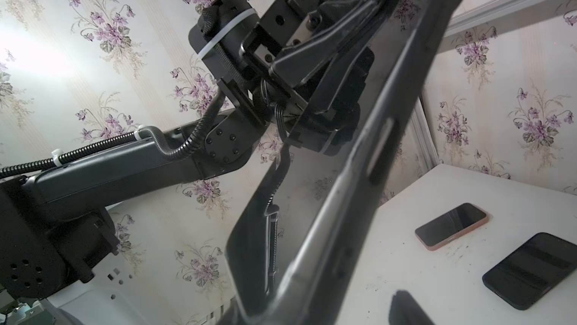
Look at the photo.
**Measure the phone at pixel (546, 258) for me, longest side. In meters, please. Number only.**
0.152

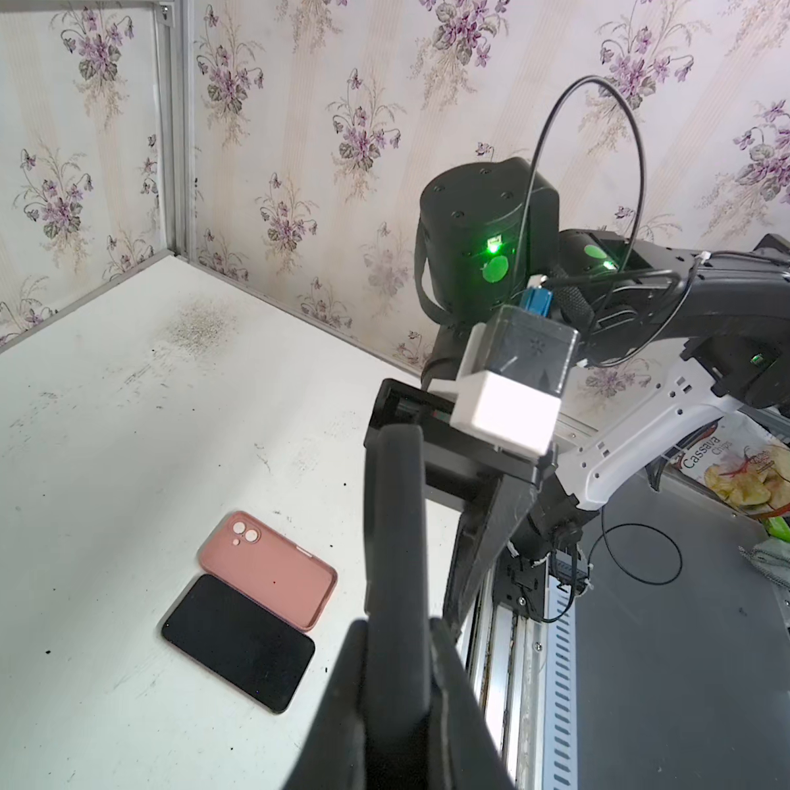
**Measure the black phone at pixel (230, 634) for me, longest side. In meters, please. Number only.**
0.145

